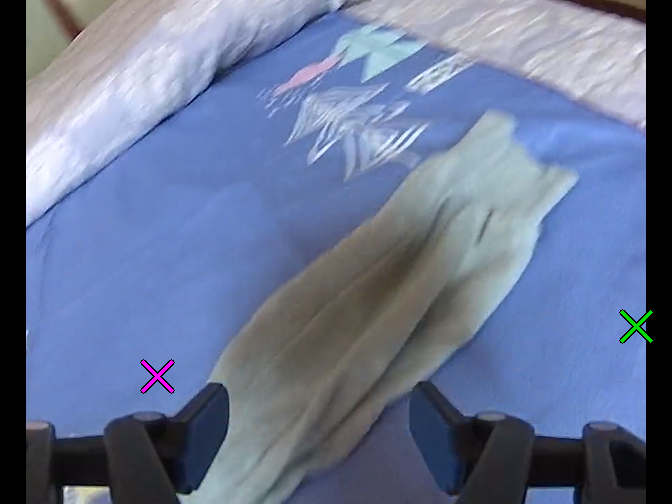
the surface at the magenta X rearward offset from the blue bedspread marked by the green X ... 11.7 cm.
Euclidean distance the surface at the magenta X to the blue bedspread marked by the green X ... 28.8 cm.
